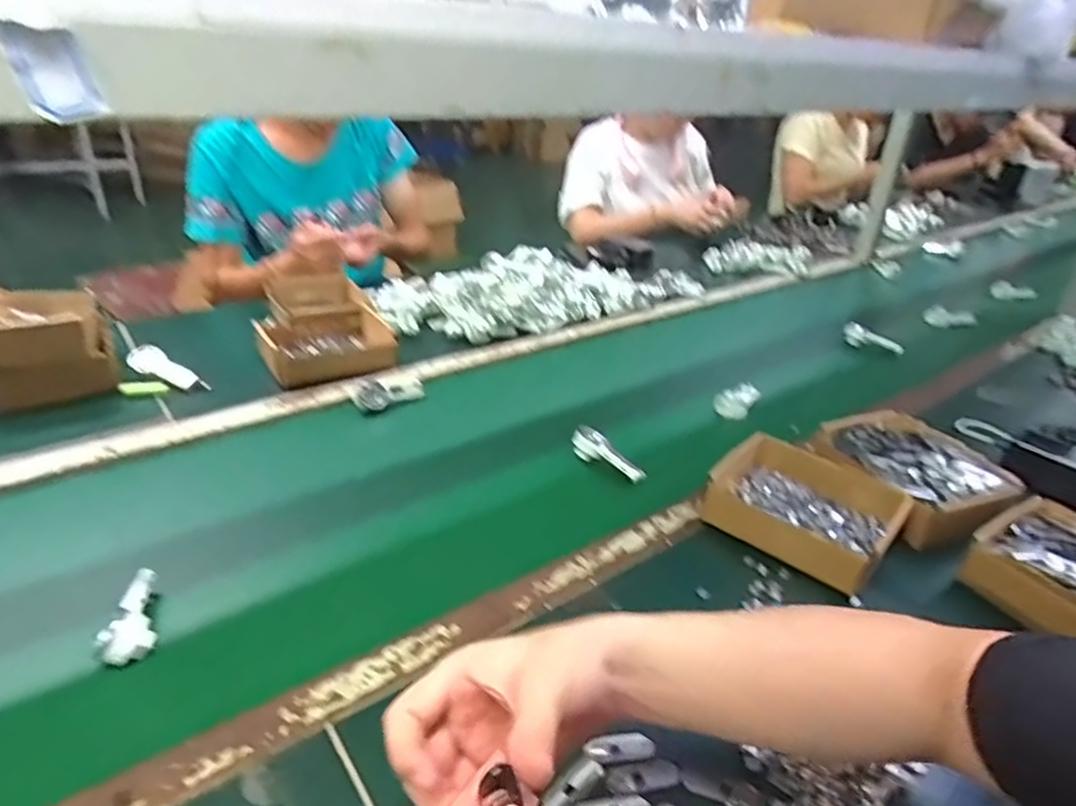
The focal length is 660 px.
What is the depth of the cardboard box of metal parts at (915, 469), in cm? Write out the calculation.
Endpoints: (840, 418), (966, 538)
Real size ≈ 19.7 cm
Size in pixels = √((966 - 840)² + (538 - 418)²) = 174 px
Distance from the camera = focal length × real size / size in pixels = 660 × 19.7 / 174 = 74.7 cm
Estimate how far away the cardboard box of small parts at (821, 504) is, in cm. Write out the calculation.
Endpoints: (715, 464), (885, 553)
Real size ≈ 20.0 cm
Size in pixels = √((885 - 715)² + (553 - 464)²) = 192 px
Distance from the camera = focal length × real size / size in pixels = 660 × 20.0 / 192 = 68.8 cm
